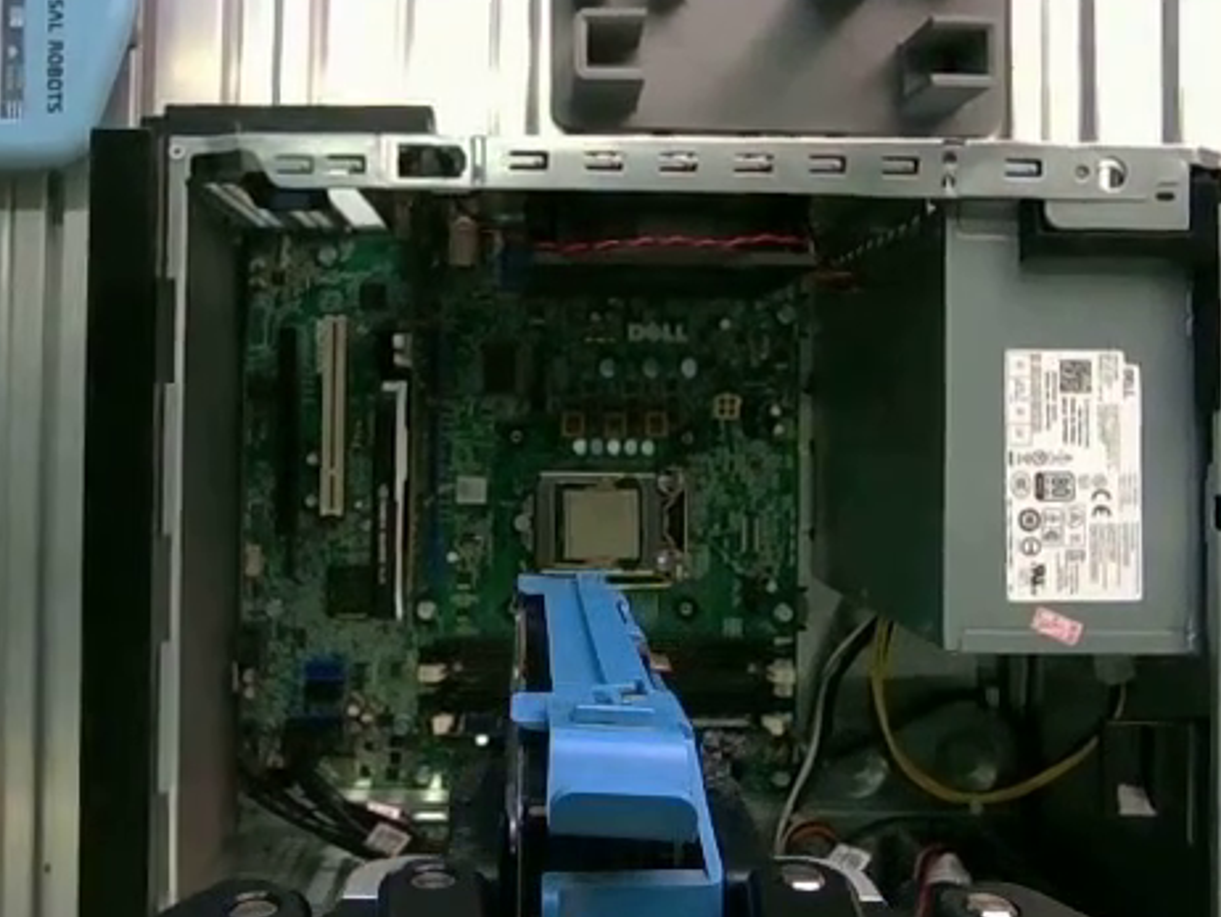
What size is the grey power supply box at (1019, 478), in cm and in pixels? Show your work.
Real span ≈ 13.5 cm
Opposite edges: (1016, 652), (1024, 211)
Apparent span = √((1024 − 1016)² + (652 − 211)²) = 441 px
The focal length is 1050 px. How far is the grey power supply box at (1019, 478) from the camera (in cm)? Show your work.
Distance from the camera = focal length × real span ÷ apparent span = 1050 × 13.5 ÷ 441 = 32.1 cm
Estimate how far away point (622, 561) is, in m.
0.454
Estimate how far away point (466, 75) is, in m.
0.477
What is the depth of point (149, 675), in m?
0.304
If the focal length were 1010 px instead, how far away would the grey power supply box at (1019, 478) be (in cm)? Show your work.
Distance from the camera = focal length × real span ÷ apparent span = 1010 × 13.5 ÷ 441 = 30.9 cm
